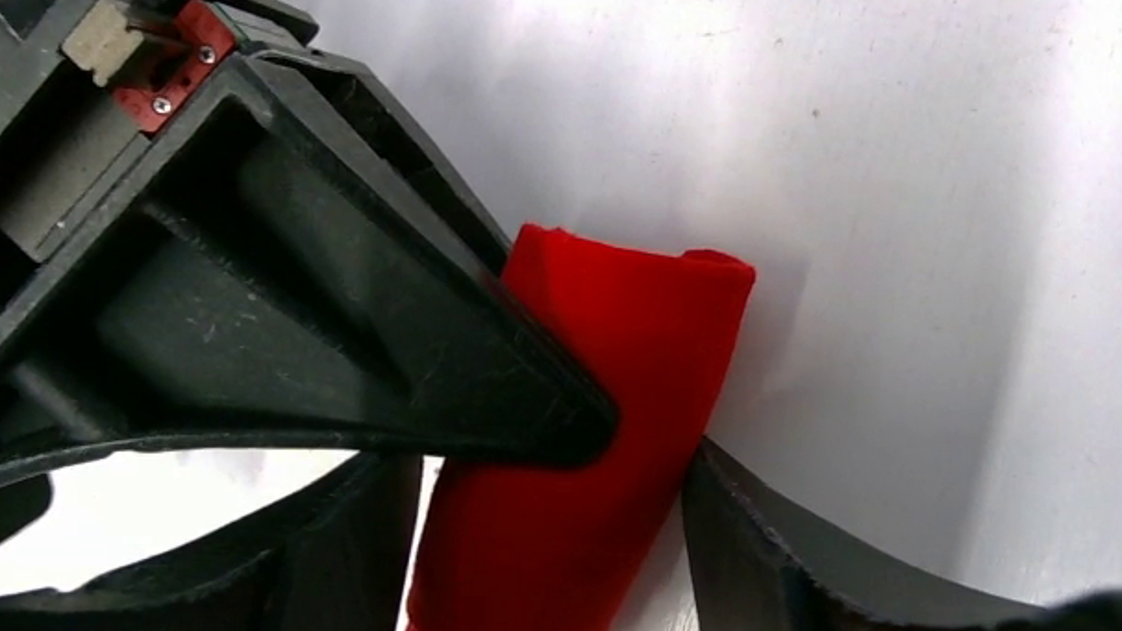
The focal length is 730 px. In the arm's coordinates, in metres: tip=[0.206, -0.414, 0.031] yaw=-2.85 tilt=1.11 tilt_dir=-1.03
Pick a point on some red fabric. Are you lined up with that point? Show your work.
Red fabric: at (530, 557)
Going straight down, the gripper lands at: (549, 449)
Error right in the picture ≈ 0.006 m (measured parallel to the ground, though from here the point appears left of the landing spot)
Error up in the picture ≈ -0.019 m
Picture right, in the arm's axes = (cos(yaw), sin(yaw)) = (cos(-2.85), sin(-2.85)) = (-0.958, -0.287)
Picture up, in the arm's axes = (-sin(yaw), cos(yaw)) = (0.287, -0.958)
Move = error right × picture right + error up × picture up = 0.006 × (-0.958, -0.287) + (-0.019) × (0.287, -0.958) = (-0.011, 0.016) m
New position = tip + move = (0.206, -0.414) + (-0.011, 0.016) = (0.195, -0.398) m
Distance to move = √((-0.011)² + 0.016²) = 0.019 m
Lined up (within 0.02 m)? 0.019 < 0.02, so yes
